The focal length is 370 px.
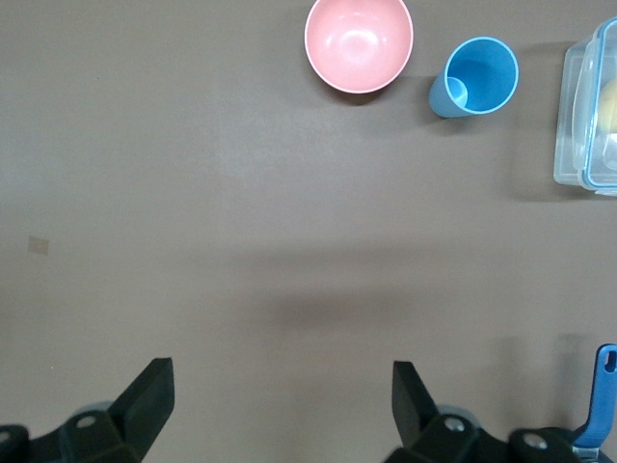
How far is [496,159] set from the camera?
53.0 cm

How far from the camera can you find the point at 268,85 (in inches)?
20.46

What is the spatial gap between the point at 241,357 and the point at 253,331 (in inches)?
1.82

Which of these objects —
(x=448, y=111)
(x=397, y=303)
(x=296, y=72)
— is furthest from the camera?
(x=397, y=303)

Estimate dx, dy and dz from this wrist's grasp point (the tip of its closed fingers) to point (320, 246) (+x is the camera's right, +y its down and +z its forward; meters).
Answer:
(0.025, -0.040, 0.384)

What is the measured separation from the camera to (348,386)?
0.58 m

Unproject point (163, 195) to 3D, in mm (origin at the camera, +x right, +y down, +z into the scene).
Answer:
(-214, -55, 541)

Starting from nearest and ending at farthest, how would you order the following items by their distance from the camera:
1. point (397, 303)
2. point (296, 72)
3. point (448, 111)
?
point (448, 111), point (296, 72), point (397, 303)

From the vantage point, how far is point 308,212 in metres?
0.54

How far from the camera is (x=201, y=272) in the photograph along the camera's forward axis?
0.56 meters

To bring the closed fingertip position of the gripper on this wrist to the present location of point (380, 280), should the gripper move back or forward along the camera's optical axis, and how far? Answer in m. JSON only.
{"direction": "forward", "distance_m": 0.390}

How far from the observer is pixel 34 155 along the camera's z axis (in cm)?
53.6

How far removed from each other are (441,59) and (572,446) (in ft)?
1.88

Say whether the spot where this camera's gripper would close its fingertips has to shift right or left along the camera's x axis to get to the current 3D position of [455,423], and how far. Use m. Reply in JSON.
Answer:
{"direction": "right", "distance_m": 0.051}

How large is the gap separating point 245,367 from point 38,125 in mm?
466

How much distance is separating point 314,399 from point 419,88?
19.22 inches

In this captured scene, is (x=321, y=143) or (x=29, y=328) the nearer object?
(x=321, y=143)

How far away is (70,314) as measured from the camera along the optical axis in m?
0.57

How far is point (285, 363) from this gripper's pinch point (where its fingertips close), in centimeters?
43.2

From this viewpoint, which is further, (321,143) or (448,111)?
(321,143)

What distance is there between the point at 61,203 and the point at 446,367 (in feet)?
2.06

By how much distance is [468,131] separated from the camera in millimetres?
525

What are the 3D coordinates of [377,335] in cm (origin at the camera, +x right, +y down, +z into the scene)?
(10.1, 15.5, 56.4)

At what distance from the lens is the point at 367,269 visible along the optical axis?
0.55 metres

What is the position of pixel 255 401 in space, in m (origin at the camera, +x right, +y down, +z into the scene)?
(-0.086, 0.264, 0.581)

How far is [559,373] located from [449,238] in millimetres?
277
